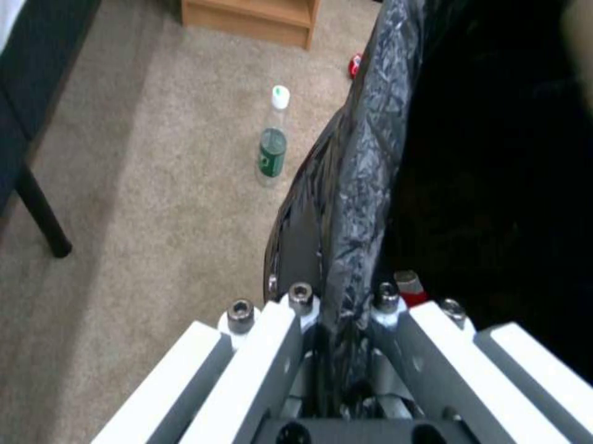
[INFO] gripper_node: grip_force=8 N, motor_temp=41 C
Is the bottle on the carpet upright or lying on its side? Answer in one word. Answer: Upright
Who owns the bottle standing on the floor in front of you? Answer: I can't tell from the photo.
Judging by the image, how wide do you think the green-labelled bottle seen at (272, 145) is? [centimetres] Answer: Width-wise, the green-labelled bottle seen at (272, 145) comes in at 5.2 centimeters.
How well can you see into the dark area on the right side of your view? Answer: It is mostly so dark that little detail can be made out.
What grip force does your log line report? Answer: 8 N
